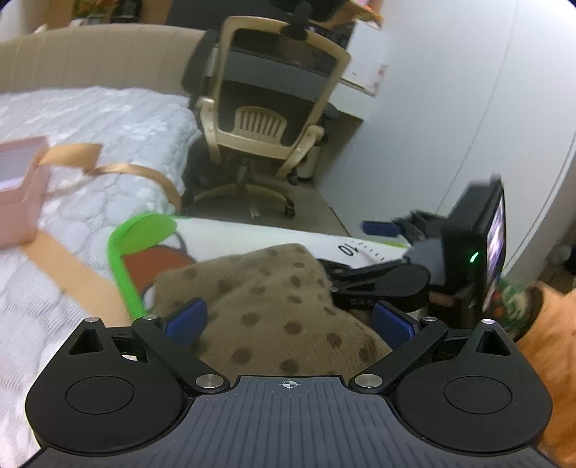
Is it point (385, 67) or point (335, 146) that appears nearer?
point (385, 67)

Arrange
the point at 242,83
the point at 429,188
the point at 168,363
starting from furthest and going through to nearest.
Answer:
1. the point at 429,188
2. the point at 242,83
3. the point at 168,363

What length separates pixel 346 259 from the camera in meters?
0.327

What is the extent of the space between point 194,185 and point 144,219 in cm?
97.3

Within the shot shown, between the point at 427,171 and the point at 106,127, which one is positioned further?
the point at 427,171

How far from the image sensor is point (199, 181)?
123.1 cm

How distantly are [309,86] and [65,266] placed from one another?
0.940 meters

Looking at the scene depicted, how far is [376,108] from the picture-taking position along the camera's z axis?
131.7 centimetres

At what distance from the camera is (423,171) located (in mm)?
1014

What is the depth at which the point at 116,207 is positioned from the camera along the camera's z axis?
0.292 m

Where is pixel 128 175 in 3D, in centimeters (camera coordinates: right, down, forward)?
(-24.2, -9.6, 34.9)

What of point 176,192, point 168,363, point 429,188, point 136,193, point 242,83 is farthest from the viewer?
point 429,188

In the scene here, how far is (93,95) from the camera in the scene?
720 millimetres

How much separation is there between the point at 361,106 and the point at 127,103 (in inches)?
46.30

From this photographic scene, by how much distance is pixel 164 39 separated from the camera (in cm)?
84.3

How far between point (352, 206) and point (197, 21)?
1.409 m

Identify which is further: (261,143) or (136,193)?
(261,143)

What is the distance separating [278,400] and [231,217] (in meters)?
1.212

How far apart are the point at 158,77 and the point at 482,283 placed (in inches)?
51.05

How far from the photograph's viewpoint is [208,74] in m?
0.805

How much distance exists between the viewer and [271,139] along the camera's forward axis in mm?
965

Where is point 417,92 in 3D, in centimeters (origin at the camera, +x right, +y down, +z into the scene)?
(60.5, -68.9, 102.7)

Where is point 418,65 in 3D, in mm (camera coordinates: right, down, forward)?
(635, -847, 1002)
